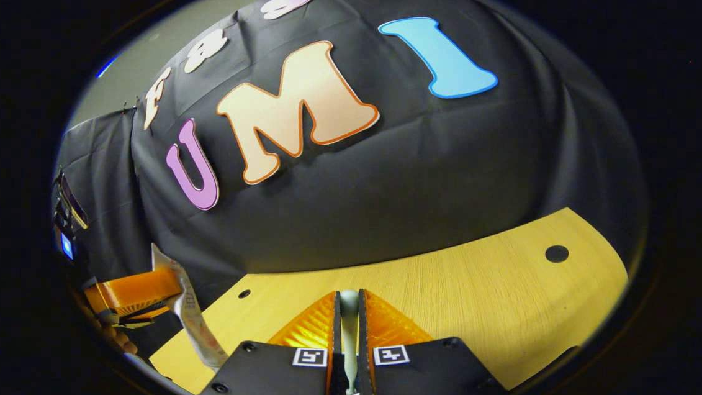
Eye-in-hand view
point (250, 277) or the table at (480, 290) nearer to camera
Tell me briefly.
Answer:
For point (250, 277) versus the table at (480, 290), closer to the camera is the table at (480, 290).
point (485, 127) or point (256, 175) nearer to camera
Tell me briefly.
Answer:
For point (485, 127) versus point (256, 175), closer to the camera is point (485, 127).
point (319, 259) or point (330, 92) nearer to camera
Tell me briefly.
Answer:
For point (319, 259) versus point (330, 92), closer to the camera is point (330, 92).
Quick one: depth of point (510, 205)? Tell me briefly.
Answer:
The distance between the lens and point (510, 205) is 32.5 cm.
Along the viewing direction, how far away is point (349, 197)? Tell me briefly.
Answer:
Point (349, 197) has a depth from the camera of 42.5 cm.
